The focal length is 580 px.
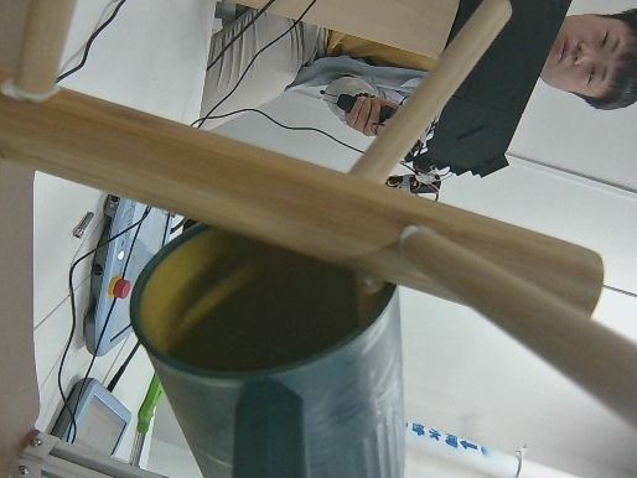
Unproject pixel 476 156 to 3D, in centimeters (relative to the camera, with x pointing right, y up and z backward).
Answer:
(26.0, 13.6, -96.0)

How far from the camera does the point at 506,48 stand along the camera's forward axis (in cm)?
88.1

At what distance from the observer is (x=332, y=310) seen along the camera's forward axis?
18.3 cm

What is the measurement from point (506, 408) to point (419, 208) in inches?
113.84

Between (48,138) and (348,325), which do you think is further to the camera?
(348,325)

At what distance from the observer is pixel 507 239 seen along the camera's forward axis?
0.144 m

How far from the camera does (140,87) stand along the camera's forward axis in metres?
0.807

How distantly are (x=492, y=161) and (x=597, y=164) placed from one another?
1507 millimetres

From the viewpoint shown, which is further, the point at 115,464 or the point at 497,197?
the point at 497,197

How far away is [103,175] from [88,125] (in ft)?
0.043

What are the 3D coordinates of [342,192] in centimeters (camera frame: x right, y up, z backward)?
(0.6, 1.2, -14.6)

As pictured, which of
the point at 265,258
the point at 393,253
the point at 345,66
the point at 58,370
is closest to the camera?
the point at 393,253

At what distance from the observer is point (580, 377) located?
8.6cm

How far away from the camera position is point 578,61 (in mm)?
1189

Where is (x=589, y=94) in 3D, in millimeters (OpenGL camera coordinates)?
(567, 303, -1230)

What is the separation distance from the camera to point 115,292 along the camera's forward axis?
2.720 feet

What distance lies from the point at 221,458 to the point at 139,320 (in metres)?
0.044

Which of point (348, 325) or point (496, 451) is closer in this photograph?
point (348, 325)

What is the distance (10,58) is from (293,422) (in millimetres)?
325

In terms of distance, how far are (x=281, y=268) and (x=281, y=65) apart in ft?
3.918

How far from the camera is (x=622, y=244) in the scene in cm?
235.8

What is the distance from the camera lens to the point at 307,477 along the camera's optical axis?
12.7 centimetres

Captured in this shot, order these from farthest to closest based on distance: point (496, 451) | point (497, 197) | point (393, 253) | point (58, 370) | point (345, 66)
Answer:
point (496, 451), point (497, 197), point (345, 66), point (58, 370), point (393, 253)
